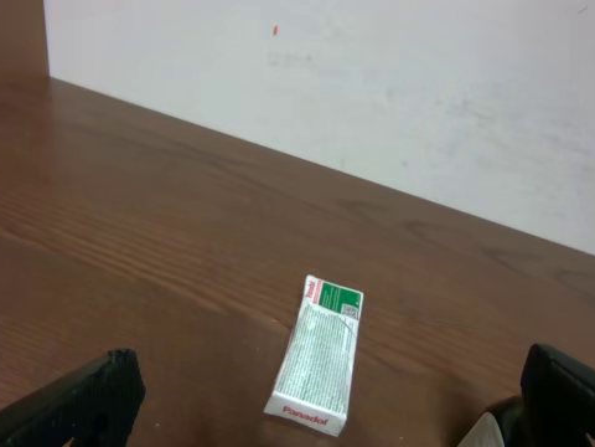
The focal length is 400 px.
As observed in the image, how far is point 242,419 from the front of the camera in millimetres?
259

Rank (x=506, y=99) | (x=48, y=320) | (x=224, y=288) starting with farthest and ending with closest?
1. (x=506, y=99)
2. (x=224, y=288)
3. (x=48, y=320)

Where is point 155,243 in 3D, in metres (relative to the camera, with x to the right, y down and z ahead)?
(-0.132, 0.019, 0.384)

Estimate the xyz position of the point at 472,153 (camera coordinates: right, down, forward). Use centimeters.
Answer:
(24.7, -9.8, 55.0)

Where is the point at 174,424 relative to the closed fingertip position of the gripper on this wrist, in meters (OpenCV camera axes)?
(-0.080, 0.087, 0.152)

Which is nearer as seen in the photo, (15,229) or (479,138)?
(15,229)

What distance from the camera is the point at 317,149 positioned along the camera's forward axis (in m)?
0.611

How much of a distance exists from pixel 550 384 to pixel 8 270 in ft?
1.198

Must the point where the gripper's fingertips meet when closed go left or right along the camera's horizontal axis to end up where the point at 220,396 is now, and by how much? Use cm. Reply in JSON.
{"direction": "left", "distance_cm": 5.6}

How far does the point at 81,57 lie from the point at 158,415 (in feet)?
1.971

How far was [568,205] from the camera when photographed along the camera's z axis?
0.547m

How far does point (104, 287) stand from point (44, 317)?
0.046 meters

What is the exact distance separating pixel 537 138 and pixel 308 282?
0.399 meters

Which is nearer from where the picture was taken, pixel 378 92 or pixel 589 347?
pixel 589 347

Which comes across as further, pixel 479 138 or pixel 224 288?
pixel 479 138

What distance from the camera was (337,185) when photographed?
0.573m

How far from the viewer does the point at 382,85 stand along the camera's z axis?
1.779 ft

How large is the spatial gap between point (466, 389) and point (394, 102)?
38.1cm

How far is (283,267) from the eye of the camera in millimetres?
396

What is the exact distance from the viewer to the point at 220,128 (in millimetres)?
640

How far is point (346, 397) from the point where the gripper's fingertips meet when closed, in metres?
0.179

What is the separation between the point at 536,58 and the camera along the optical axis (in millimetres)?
478

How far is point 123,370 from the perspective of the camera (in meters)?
0.091

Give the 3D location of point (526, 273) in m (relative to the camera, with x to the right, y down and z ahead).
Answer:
(0.288, 0.063, 0.486)

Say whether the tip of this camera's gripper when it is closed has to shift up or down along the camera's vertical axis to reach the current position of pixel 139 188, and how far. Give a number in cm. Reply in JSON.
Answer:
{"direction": "up", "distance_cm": 7.3}

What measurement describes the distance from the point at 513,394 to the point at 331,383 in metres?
0.175

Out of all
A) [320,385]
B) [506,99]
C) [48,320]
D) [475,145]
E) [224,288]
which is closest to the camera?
[320,385]
